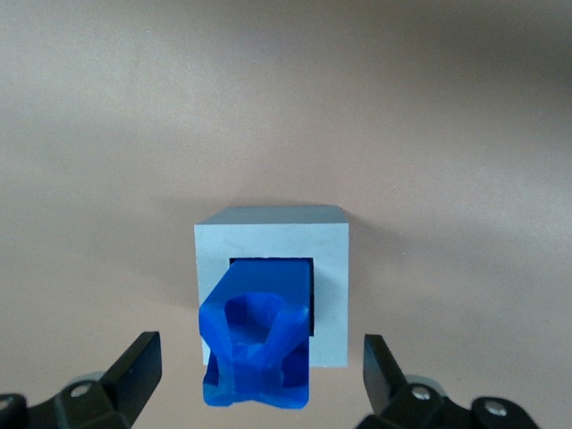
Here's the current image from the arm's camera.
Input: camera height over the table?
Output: approximately 27 cm
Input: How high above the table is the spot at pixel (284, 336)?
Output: approximately 14 cm
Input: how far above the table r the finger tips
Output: approximately 13 cm
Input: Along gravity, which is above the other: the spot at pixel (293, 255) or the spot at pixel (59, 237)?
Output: the spot at pixel (293, 255)
